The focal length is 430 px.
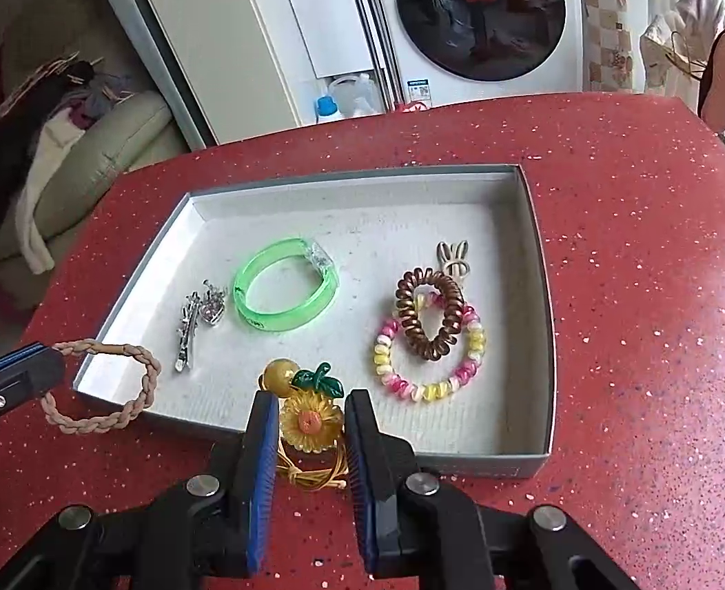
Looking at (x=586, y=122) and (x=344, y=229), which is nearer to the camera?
(x=344, y=229)

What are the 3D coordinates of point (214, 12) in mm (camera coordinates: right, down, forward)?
(-328, -678, 801)

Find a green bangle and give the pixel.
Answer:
[286, 293]

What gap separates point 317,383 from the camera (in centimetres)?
12.2

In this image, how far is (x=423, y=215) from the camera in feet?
1.04

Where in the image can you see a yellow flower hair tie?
[310,421]

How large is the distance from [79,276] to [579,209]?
48.5 cm

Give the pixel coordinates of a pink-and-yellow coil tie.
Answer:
(427, 372)

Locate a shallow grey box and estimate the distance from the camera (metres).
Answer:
[539, 310], 0.221 metres

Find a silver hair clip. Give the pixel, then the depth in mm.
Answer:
(185, 328), 275 mm

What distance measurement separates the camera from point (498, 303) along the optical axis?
253mm

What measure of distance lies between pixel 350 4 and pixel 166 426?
124.3cm

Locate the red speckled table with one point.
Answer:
(699, 379)

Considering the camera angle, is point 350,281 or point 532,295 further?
point 350,281

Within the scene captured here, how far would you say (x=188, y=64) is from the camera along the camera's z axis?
36.16 inches

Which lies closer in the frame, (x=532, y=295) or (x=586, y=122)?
(x=532, y=295)

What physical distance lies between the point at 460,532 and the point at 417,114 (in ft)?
1.43

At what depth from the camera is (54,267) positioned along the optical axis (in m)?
0.96

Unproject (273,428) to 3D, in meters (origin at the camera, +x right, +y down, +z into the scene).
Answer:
(-0.022, 0.034, 0.103)

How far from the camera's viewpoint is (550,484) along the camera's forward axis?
0.596ft

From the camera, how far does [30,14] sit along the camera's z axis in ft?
3.31

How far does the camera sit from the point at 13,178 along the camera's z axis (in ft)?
2.70

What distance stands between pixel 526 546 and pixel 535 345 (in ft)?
0.54
